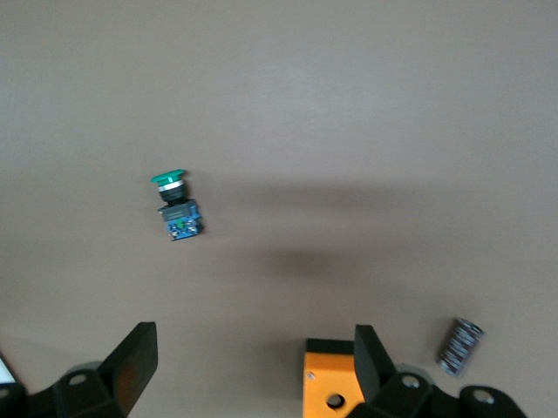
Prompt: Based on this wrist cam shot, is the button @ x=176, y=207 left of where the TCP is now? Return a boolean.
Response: true

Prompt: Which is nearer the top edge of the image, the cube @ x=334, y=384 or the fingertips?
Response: The fingertips are closer to the top edge than the cube @ x=334, y=384.

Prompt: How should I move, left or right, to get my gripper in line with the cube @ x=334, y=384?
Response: From what I can see, right.

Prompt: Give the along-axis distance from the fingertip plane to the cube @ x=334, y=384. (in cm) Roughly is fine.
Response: 19 cm in the pointing direction.

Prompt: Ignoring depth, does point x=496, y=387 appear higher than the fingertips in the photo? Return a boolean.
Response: False.

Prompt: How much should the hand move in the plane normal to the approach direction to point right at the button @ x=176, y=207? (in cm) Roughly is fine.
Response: Shift 11 cm left and 4 cm up.

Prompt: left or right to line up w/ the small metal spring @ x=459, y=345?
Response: Should be right.

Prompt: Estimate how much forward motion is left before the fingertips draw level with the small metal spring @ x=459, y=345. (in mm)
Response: 213 mm or so.

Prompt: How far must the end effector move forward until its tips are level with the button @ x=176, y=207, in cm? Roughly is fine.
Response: Roughly 23 cm ahead of the tips.

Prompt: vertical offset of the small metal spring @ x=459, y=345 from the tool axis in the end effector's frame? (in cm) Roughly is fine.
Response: Move 12 cm down.

